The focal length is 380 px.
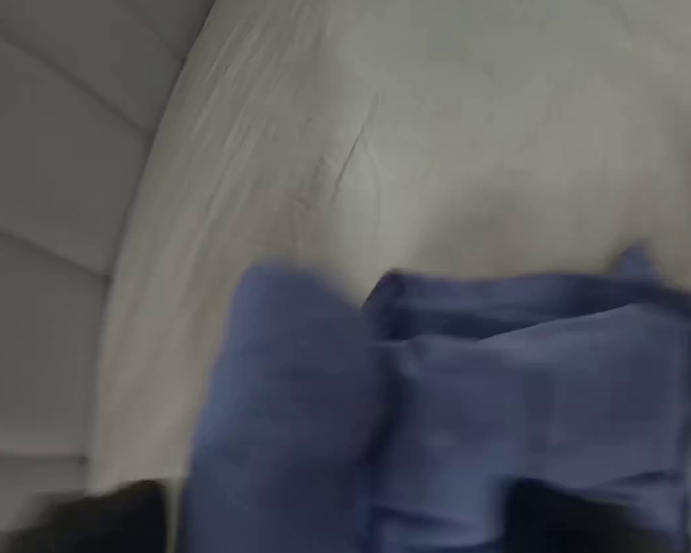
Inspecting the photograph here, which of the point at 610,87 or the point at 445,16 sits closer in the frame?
the point at 610,87

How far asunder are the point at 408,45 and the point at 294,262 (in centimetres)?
17.8

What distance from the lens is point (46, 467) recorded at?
205 mm

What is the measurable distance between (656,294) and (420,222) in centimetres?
11.7

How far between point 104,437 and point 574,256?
324 mm

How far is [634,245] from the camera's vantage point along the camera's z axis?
0.458 ft

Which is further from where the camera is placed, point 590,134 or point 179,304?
point 179,304

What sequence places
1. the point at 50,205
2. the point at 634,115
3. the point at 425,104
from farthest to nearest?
the point at 50,205, the point at 425,104, the point at 634,115

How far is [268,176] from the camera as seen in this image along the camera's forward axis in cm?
24.6

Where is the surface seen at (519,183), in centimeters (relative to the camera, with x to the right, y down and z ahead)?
(8.7, -4.8, 17.5)

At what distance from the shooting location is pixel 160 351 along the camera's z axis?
0.232 m

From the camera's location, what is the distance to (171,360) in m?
0.225

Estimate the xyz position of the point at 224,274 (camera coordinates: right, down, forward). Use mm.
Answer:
(-76, -2, 231)

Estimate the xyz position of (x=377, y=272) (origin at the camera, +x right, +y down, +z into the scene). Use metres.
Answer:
(0.016, -0.002, 0.189)

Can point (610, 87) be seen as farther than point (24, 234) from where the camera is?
No

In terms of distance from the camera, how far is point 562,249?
0.156 m

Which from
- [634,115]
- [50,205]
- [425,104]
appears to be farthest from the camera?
[50,205]

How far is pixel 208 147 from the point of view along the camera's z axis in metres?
0.291

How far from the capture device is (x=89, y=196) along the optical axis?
0.282 m

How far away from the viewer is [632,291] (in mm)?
129

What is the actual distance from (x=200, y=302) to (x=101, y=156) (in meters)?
0.198

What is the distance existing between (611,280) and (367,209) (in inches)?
4.99
